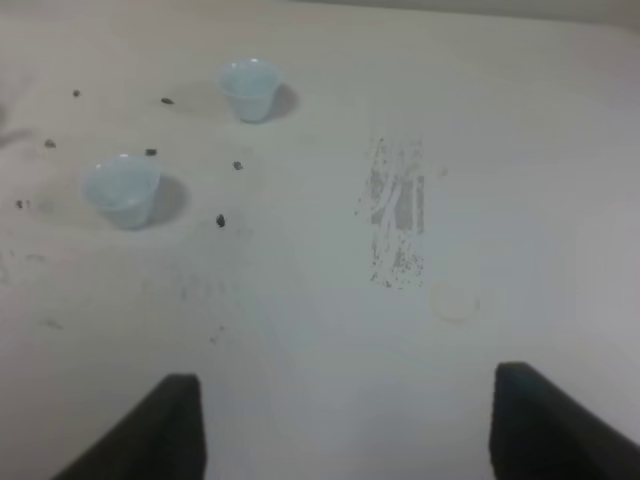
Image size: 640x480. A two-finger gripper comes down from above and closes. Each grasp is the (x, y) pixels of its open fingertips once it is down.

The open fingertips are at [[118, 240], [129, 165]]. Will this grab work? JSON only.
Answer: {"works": true}

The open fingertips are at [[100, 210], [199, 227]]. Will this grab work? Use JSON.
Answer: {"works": false, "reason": "finger_hits_object"}

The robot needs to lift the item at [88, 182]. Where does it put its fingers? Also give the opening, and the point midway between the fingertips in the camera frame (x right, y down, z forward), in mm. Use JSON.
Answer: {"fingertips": [[70, 213], [170, 227]], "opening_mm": 85, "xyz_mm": [-168, -2, 424]}

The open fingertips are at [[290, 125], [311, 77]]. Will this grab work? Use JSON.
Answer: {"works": false, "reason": "misses"}

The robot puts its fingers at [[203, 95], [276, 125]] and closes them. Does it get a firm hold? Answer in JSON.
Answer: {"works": true}

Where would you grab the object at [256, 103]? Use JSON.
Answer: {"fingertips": [[207, 99], [291, 97]]}

